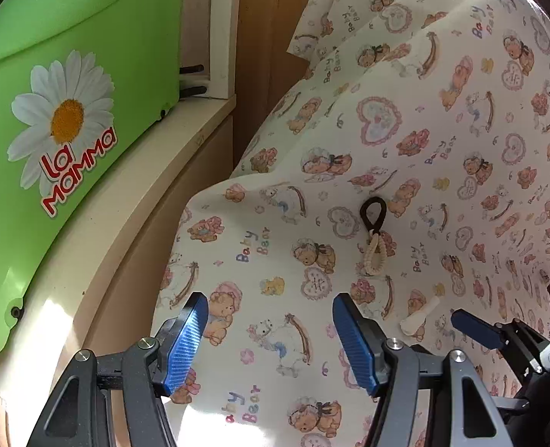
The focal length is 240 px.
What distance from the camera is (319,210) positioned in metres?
0.23

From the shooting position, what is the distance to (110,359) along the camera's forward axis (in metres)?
0.06

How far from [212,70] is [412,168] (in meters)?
0.29

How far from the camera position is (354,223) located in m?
0.22

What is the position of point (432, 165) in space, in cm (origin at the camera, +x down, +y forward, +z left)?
(-5.6, 18.3, -14.9)

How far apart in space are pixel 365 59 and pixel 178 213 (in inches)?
10.46

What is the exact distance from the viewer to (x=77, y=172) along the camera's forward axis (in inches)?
5.73

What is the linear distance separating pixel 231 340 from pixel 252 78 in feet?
1.64

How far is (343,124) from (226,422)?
0.21 metres

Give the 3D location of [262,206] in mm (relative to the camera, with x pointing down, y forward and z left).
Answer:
(-16, 224, 12)

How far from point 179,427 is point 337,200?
23.5cm

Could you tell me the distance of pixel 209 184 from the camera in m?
0.35

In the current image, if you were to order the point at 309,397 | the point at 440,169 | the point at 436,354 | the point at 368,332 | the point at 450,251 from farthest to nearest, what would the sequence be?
1. the point at 450,251
2. the point at 440,169
3. the point at 436,354
4. the point at 309,397
5. the point at 368,332

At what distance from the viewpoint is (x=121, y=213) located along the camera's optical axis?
6.89 inches

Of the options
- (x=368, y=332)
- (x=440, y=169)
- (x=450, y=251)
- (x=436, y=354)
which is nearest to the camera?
(x=368, y=332)

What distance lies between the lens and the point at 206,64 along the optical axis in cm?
27.8

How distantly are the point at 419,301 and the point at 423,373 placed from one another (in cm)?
14.5

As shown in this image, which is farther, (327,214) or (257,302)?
(327,214)

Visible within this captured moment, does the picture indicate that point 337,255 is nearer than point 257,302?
No

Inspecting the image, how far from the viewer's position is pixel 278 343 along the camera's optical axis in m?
0.15

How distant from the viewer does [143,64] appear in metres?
0.17

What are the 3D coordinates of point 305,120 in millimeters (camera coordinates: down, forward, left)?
(-99, 210, -29)

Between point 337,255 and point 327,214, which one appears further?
point 327,214
